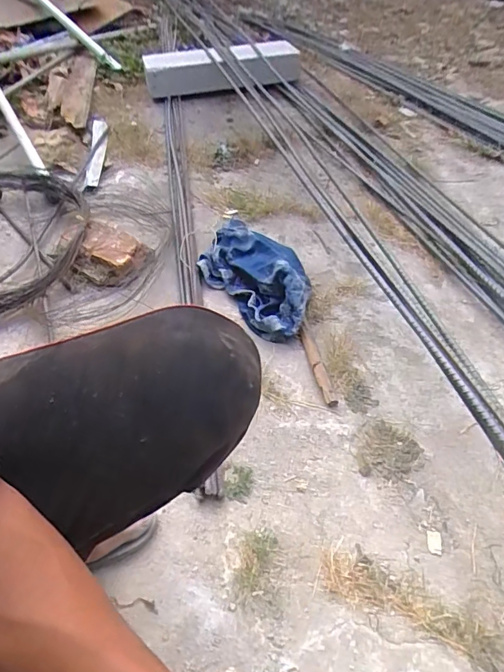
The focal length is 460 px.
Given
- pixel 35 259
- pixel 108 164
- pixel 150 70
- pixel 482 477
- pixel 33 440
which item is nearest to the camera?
pixel 33 440

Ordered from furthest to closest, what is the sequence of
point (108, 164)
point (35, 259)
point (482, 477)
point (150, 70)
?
1. point (150, 70)
2. point (108, 164)
3. point (35, 259)
4. point (482, 477)

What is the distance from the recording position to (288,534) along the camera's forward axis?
1.930 feet

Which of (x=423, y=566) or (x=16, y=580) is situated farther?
(x=423, y=566)

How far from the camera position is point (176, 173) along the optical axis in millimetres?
1436

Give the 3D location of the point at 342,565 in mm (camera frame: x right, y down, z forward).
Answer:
(110, 279, 557)

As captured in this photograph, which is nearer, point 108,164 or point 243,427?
point 243,427

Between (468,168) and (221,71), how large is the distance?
1.286 metres

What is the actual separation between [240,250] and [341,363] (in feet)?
1.131

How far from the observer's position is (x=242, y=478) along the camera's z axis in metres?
0.649

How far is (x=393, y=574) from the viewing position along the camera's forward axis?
0.550 meters

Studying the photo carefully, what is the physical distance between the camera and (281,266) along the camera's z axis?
876 millimetres

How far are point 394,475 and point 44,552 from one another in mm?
493

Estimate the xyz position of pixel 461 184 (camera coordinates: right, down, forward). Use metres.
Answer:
(0.582, -0.421, 1.274)

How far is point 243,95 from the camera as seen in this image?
174.2cm

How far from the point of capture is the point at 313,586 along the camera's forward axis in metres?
0.542

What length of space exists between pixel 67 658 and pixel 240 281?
755 mm

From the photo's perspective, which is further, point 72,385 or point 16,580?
point 72,385

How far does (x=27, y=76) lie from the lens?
2343 millimetres

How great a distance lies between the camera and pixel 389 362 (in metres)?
0.810

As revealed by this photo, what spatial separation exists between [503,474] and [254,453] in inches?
13.85

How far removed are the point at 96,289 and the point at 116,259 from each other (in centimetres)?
7.7

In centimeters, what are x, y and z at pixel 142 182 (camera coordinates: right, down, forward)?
(-33.4, -46.8, 139.9)
